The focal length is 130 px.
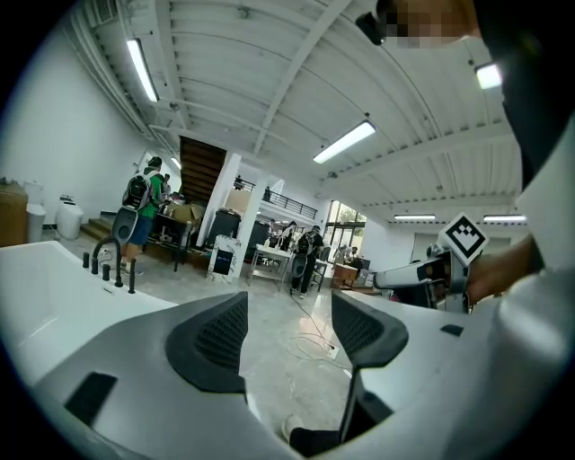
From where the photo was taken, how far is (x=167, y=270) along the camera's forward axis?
1.75m

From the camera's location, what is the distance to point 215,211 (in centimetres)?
315.1

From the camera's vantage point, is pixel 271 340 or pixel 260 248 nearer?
pixel 271 340

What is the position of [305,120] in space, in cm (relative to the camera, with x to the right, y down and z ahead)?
(21.2, -169.1, 180.0)

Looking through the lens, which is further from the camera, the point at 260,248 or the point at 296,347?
the point at 260,248

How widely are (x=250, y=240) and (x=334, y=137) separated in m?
2.71

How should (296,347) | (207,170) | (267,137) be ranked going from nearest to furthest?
(296,347), (267,137), (207,170)

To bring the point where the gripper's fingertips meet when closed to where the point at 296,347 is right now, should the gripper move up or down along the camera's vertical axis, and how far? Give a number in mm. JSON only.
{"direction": "down", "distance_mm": 1228}

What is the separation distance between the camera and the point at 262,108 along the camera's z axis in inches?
66.97

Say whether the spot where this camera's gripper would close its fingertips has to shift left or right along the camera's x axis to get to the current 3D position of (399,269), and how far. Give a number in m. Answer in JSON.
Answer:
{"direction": "right", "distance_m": 0.146}

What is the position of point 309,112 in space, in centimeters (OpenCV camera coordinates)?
(26.2, -168.8, 161.8)

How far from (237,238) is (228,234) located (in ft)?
0.79

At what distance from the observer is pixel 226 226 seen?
2.89m

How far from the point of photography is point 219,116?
1962 mm

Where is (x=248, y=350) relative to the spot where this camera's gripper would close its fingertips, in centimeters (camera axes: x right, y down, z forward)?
(-40.4, 107.9, 85.3)

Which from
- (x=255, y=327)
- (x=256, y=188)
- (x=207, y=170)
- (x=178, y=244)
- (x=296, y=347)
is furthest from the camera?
(x=207, y=170)

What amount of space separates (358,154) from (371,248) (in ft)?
14.26

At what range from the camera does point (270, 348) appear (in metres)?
1.08

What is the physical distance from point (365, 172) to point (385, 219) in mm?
3351

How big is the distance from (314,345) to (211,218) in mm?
3163

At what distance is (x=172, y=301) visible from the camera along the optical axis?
1177mm

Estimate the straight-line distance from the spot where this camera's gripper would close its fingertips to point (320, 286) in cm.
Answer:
361.8

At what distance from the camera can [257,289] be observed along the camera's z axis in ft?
7.98

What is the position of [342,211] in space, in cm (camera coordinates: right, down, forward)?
(212.9, -69.0, 540.9)

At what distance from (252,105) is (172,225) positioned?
257.2 cm

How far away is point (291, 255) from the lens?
2984 mm

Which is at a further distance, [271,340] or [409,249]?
[409,249]
